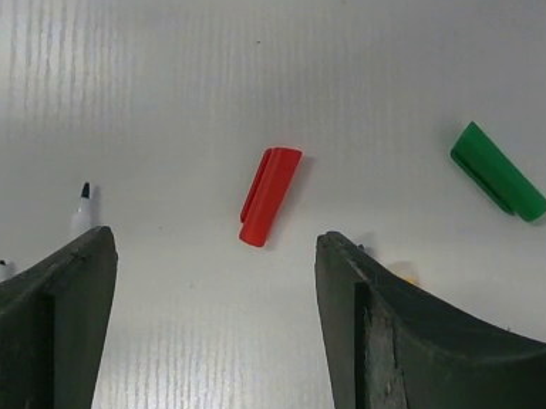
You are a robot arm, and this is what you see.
* **the spot at pixel (167,47) ↔ the green cap at pixel (499,171) distance:** 14.1cm
* **far object the red cap at pixel (268,195) vs the spot at pixel (81,399):** the red cap at pixel (268,195)
* **3D distance between the red cap at pixel (268,195) and the spot at pixel (438,286):** 7.5cm
* **the green cap at pixel (499,171) z distance from camera:** 21.1cm
* **measured depth of the spot at pixel (90,210):** 23.9cm
* **Euclidean distance the spot at pixel (120,404) to the spot at pixel (400,371):** 19.2cm
* **closer to viewer the spot at pixel (400,371) vs the spot at pixel (120,404):** the spot at pixel (400,371)
